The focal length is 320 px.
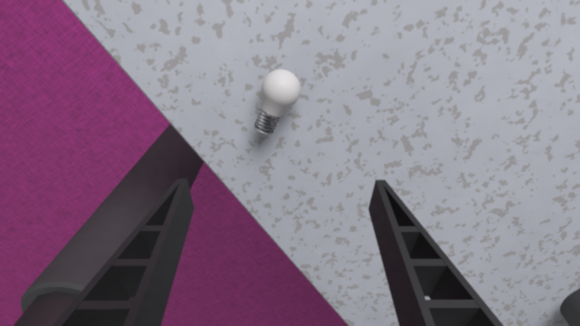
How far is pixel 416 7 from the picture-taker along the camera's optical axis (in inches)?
7.30

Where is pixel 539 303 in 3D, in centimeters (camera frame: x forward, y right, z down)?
(31.2, 24.4, 13.8)

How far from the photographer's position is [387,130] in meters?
0.223

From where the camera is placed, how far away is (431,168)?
0.238 m

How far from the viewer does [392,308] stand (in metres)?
0.315

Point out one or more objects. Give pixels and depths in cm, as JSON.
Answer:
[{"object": "bulb", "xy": [276, 99], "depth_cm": 18.8}]

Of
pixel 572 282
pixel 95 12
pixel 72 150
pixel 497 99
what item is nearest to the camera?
pixel 95 12

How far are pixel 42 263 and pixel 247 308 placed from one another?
0.964m

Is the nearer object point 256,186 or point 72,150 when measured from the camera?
point 256,186

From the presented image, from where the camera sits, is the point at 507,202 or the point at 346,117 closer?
the point at 346,117

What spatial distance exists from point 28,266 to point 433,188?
6.028 feet

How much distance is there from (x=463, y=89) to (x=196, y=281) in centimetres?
153.7

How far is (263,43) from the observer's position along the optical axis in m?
0.195

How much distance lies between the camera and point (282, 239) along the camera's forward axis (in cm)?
27.2

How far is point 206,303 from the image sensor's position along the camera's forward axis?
1587 millimetres

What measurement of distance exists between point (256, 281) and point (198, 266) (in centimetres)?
28.1

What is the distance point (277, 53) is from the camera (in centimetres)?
19.8

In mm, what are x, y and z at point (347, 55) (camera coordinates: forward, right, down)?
(198, 36, -67)
